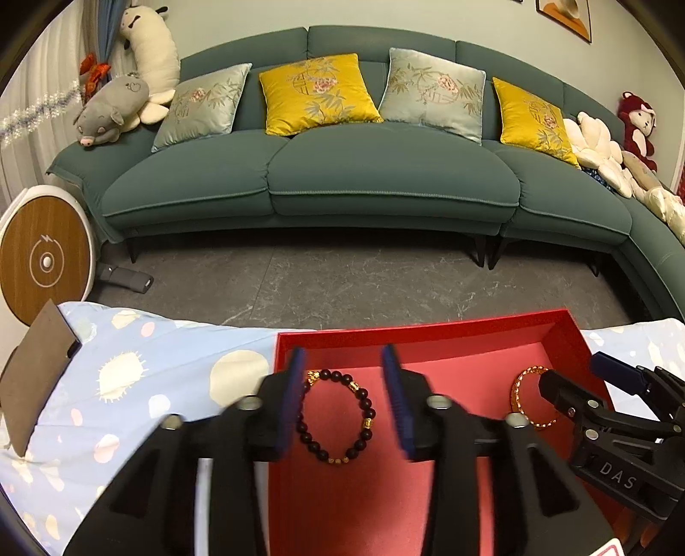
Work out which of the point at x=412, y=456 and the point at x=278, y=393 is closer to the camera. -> The point at x=412, y=456
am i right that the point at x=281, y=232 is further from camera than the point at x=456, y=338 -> Yes
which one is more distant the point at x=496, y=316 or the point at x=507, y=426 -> The point at x=496, y=316
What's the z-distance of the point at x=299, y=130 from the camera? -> 790mm
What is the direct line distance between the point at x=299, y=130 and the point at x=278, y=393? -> 921mm
